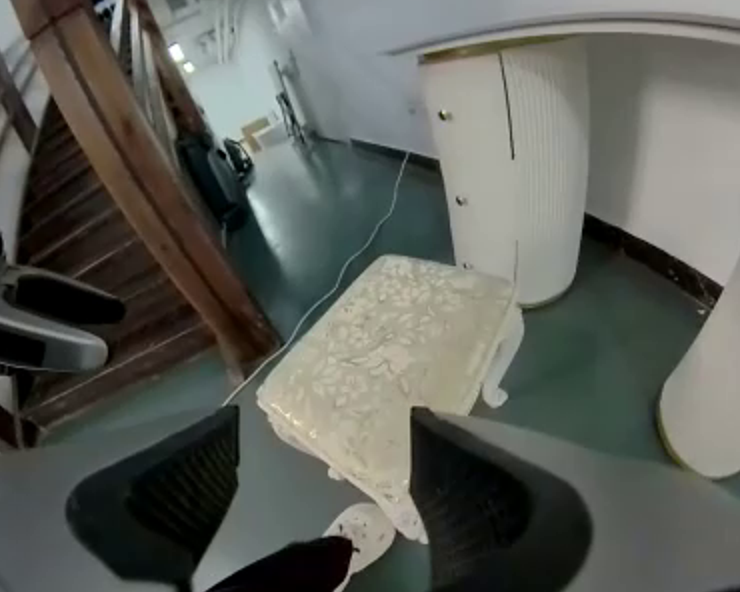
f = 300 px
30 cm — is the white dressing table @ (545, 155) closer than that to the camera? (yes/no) no
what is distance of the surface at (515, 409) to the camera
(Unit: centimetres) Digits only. 68.4
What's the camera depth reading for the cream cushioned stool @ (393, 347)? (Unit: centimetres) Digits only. 40.3
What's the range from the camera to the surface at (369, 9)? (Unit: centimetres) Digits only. 126.1
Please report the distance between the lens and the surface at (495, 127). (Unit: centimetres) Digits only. 54.4
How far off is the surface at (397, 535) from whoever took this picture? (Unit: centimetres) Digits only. 52.6
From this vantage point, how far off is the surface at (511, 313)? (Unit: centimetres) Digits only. 42.9
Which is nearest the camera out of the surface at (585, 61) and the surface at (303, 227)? surface at (585, 61)
